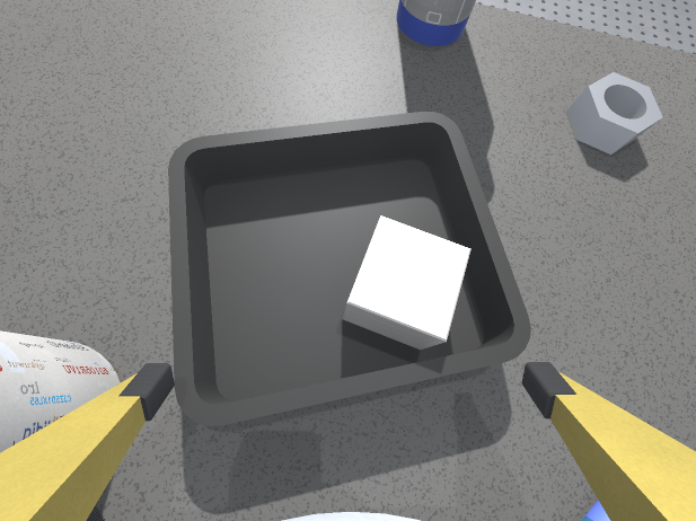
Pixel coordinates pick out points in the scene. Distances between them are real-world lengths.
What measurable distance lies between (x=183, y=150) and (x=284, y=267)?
0.07 m

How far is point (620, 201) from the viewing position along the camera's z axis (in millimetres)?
201

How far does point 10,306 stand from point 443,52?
0.903ft

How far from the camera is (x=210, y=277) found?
6.68 inches

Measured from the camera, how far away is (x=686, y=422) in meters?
0.17

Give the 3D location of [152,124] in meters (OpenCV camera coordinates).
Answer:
(-0.109, -0.076, 0.198)

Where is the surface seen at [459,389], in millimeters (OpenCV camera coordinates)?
(51, 59, 164)

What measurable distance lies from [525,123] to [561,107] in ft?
0.10

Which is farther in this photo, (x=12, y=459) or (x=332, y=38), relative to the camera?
(x=332, y=38)

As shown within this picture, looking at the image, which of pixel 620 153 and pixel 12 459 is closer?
pixel 12 459

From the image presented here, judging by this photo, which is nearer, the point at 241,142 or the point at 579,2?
the point at 241,142

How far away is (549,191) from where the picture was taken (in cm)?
20.0

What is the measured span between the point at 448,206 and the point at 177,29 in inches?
7.97

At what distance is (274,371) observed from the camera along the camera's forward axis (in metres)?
0.16

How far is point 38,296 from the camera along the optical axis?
0.543 ft

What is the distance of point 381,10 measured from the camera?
238 millimetres

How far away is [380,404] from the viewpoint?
16.0cm

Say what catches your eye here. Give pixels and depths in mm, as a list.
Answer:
- block (407, 284): 134 mm
- tray (302, 256): 176 mm
- nut (605, 123): 196 mm
